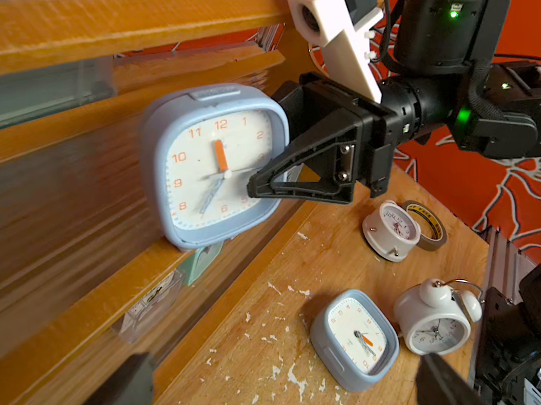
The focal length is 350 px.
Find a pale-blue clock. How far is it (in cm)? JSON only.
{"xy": [203, 164], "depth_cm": 22.0}
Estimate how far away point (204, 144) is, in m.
0.21
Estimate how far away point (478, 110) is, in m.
0.27
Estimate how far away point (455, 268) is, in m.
0.63
